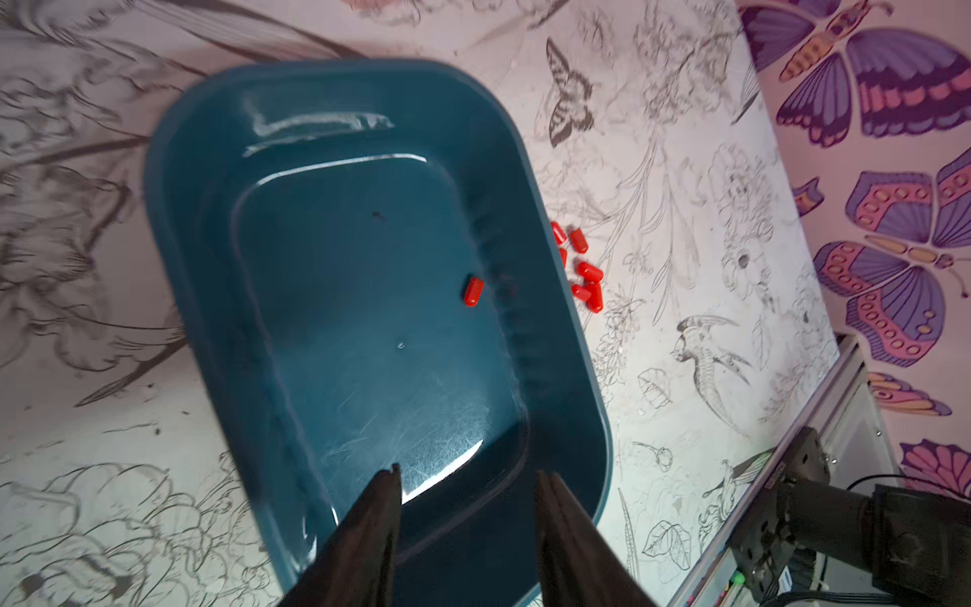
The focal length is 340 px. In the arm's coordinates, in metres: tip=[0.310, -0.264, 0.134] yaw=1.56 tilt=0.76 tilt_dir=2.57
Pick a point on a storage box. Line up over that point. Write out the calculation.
Storage box: pixel (342, 315)
Where the gripper would land: (379, 423)
Error right in the image ≈ -0.023 m
Error up in the image ≈ 0.058 m
Image right, in the arm's axes = (cos(yaw), sin(yaw)) = (cos(1.56), sin(1.56)) = (0.011, 1.000)
Image up, in the arm's axes = (-sin(yaw), cos(yaw)) = (-1.000, 0.011)
Move = error right × image right + error up × image up = -0.023 × (0.011, 1.000) + 0.058 × (-1.000, 0.011) = (-0.058, -0.022) m
Goal = tip + move = (0.310, -0.264) + (-0.058, -0.022) = (0.252, -0.286) m
Length of the move = √((-0.058)² + (-0.022)²) = 0.062 m
Lined up before the move (within 0.02 m)? 0.062 ≥ 0.02, so no
